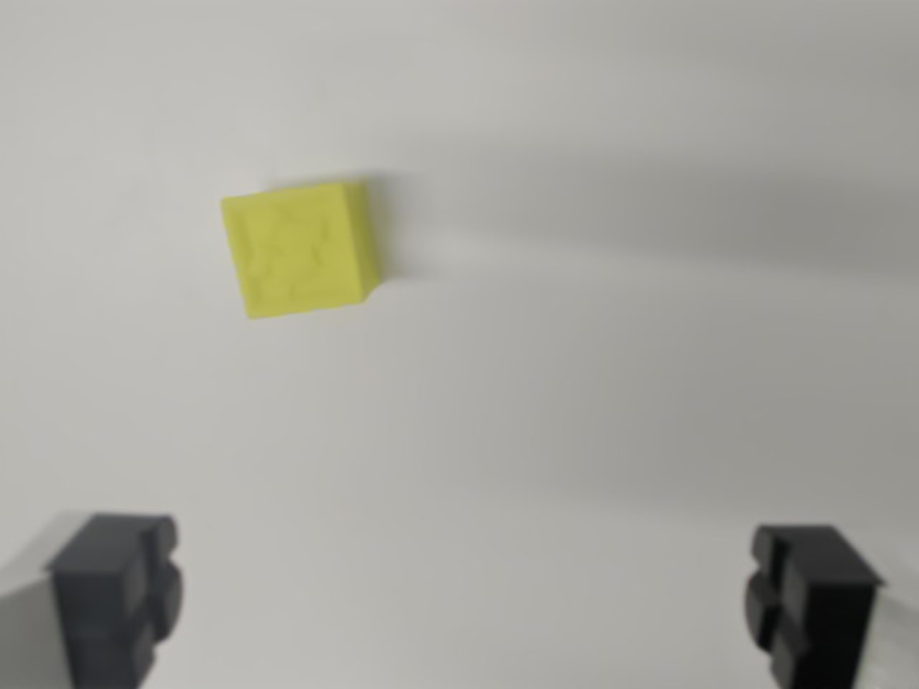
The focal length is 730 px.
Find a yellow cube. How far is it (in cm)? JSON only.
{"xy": [302, 244], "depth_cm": 32.2}
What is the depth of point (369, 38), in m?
0.347
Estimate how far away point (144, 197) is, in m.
0.369
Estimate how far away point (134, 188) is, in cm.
36.8
